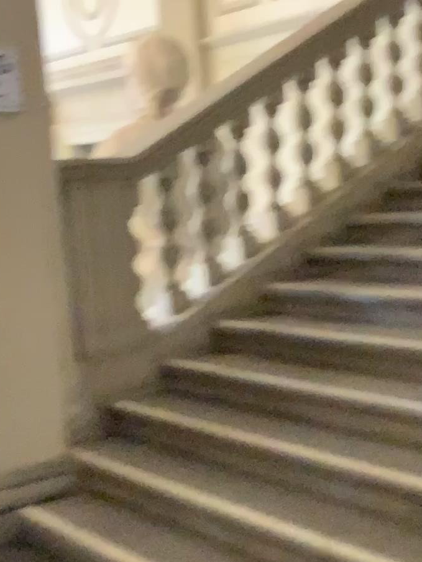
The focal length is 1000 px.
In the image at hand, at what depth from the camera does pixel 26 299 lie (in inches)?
164

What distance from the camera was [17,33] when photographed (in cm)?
410

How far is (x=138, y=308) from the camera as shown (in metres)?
4.86

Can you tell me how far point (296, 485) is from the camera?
11.5ft

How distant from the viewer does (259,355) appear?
4574 millimetres

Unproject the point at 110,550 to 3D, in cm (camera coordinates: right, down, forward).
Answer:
(-36, 96, 349)

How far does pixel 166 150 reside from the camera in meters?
4.99

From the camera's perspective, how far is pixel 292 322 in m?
4.72

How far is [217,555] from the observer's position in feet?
11.1

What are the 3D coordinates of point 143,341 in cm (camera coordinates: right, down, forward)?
(-33, 29, 482)

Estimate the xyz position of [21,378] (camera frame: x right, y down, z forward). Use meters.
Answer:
(-0.79, 0.41, 4.17)

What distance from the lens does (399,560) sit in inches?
113
